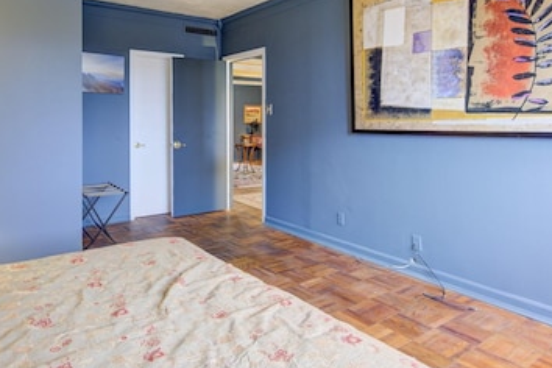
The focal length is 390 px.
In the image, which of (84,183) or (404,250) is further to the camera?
(84,183)

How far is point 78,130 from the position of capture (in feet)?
10.4

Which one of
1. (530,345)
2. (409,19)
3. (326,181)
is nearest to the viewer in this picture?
(530,345)

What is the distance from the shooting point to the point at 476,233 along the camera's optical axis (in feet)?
10.2

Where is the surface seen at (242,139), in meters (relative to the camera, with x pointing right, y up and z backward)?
(-1.02, 1.31, -11.07)

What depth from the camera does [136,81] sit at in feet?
15.5

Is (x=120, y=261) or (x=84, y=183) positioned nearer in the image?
(x=120, y=261)

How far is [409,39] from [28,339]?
3.14 meters

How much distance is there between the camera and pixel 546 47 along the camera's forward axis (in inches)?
100

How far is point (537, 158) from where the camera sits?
2745 millimetres

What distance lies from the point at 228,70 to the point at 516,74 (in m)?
3.52

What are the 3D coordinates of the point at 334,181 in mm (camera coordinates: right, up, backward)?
(539, 54, -4027)

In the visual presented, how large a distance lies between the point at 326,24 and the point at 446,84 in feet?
4.62

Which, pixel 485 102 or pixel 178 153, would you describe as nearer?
pixel 485 102

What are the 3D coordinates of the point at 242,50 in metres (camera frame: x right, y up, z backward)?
(-0.46, 1.76, -4.96)

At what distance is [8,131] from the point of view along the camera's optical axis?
282 centimetres

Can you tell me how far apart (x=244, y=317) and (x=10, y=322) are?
81 centimetres

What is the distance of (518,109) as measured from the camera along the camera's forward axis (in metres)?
2.72

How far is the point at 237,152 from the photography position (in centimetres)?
1178

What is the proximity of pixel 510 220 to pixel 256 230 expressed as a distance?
2.53 meters

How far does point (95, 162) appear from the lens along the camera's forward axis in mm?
4479

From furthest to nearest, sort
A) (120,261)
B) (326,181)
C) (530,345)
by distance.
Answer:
(326,181), (530,345), (120,261)

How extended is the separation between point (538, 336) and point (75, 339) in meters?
2.59
